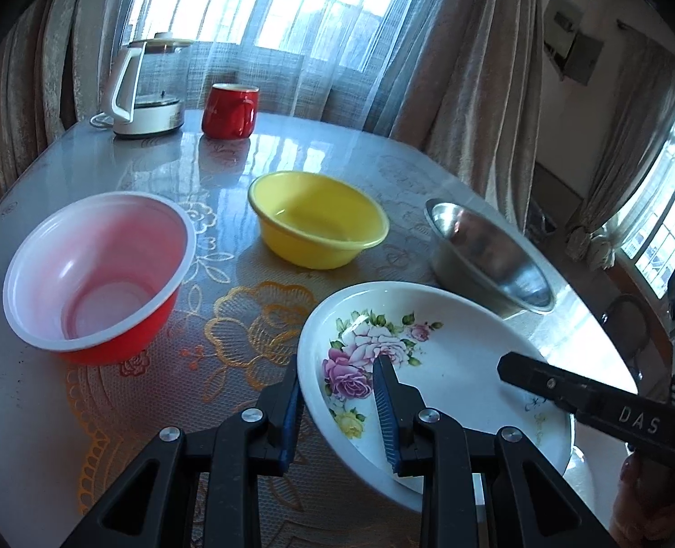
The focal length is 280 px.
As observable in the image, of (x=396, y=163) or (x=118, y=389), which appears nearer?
(x=118, y=389)

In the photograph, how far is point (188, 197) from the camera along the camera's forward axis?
0.788ft

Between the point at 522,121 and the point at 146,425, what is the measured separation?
1.535 m

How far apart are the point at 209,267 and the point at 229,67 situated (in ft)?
2.830

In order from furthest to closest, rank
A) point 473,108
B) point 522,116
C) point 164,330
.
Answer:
point 522,116 → point 473,108 → point 164,330

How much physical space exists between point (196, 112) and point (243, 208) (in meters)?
0.430

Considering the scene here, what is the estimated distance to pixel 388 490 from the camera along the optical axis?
0.204 ft

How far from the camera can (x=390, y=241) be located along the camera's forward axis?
0.974 feet

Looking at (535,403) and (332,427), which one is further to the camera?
(535,403)

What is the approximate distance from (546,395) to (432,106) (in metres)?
1.058

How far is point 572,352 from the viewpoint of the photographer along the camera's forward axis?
0.893 ft

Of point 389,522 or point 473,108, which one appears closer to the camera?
point 389,522

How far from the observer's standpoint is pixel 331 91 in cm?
85.7

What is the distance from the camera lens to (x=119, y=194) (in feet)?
0.424

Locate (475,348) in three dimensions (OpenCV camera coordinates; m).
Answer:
(0.091, 0.048, 0.161)

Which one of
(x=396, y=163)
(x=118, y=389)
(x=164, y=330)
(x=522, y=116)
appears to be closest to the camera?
(x=118, y=389)

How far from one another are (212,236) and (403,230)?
215 mm

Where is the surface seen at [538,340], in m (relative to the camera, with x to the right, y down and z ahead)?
(0.238, 0.075, 0.259)

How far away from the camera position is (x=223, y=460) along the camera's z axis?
0.179 ft

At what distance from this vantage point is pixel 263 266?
0.203 metres

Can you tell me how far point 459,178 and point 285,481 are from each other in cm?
104.6

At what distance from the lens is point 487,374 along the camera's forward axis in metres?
0.149

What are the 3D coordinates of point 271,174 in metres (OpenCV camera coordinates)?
(-0.058, -0.088, 0.227)
